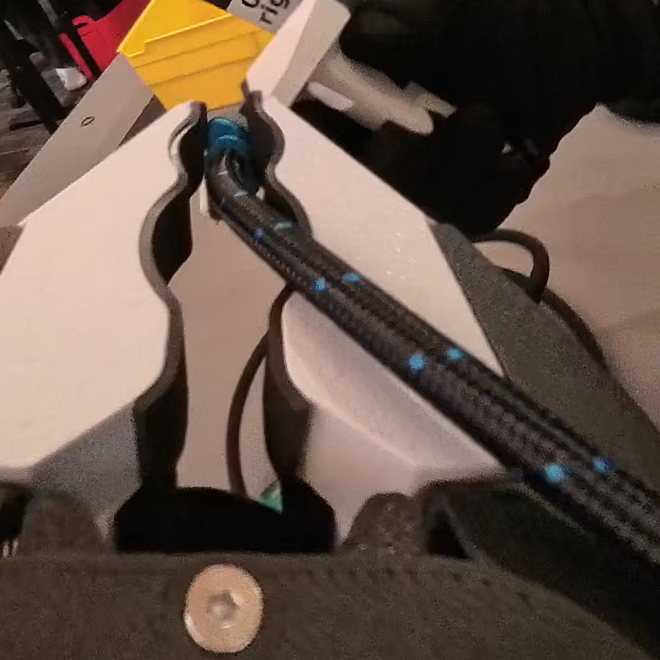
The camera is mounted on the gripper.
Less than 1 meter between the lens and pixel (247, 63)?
yes
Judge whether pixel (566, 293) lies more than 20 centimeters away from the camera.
yes
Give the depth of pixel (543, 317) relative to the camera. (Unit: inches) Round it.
3 inches or so.
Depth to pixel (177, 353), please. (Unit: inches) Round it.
3 inches or so.
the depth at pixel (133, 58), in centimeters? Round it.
Pixel (133, 58) sits about 58 centimeters away.
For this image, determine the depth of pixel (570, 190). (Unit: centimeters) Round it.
Its depth is about 41 centimeters.
